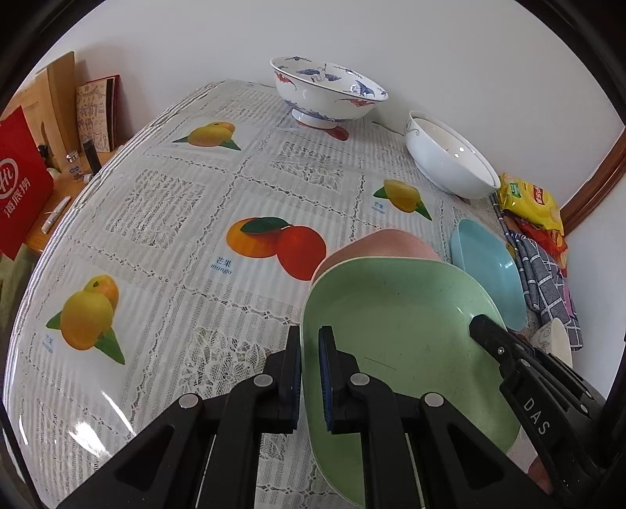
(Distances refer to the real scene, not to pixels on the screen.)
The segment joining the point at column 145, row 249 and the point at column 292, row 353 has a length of 14.9 centimetres.
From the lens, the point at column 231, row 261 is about 17.8 centimetres away.
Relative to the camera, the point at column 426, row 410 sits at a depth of 6.0 centimetres.
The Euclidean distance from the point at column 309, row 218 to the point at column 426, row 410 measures 18.7 centimetres.
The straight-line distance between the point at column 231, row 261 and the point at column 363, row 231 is 12.8 centimetres.
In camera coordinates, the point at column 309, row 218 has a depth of 21.8 centimetres.
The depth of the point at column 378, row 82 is 33.0 centimetres.
